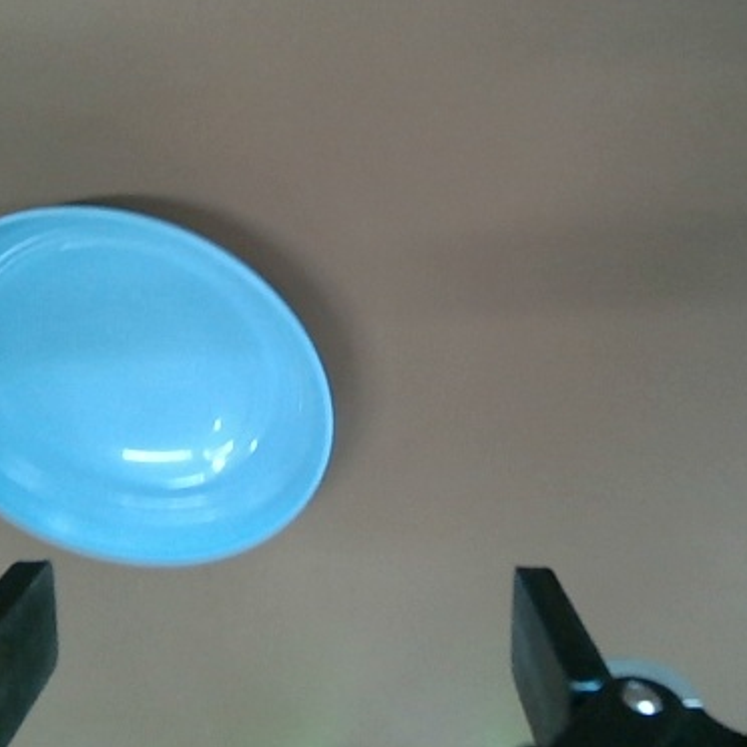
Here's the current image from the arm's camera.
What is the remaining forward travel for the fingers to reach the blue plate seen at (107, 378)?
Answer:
I'd say 20.9 centimetres.
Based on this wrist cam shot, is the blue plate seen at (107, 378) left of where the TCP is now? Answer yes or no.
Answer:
Yes.
